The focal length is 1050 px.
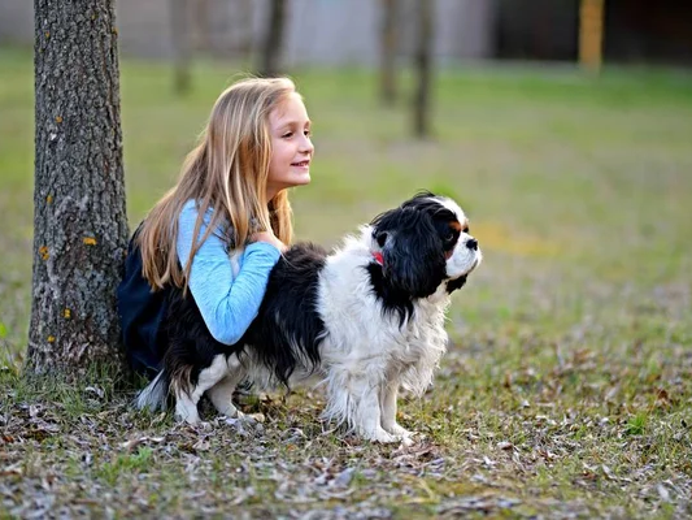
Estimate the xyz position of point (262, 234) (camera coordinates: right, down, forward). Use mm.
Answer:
(-416, -127, 5278)

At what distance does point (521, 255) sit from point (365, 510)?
317 inches

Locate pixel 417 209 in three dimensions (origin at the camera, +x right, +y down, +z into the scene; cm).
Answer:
(33, -23, 481)

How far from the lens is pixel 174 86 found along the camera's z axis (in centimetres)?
2496

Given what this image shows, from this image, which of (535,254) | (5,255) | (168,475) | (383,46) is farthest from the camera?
(383,46)

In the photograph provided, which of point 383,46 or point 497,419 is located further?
point 383,46

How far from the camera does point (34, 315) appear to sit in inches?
219

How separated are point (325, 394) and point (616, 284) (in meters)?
5.31

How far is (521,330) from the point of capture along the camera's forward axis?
8.50 metres

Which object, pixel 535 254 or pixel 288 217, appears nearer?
pixel 288 217

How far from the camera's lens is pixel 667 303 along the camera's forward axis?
9.61m

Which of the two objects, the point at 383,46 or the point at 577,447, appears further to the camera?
the point at 383,46

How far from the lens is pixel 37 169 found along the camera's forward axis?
17.9ft

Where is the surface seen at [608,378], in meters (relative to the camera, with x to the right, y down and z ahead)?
(1.73, 0.78, 6.92)

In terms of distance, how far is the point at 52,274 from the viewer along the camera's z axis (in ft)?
17.8

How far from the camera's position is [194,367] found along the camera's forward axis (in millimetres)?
5202

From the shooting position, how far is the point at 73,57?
5.30m

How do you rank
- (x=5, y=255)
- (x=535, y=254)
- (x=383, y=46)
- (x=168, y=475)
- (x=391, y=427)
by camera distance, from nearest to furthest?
(x=168, y=475) → (x=391, y=427) → (x=5, y=255) → (x=535, y=254) → (x=383, y=46)

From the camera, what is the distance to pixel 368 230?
5.09 metres

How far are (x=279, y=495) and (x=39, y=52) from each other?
2.61m

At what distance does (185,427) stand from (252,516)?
3.52 ft

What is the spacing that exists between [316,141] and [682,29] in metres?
18.2

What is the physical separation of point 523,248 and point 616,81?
729 inches
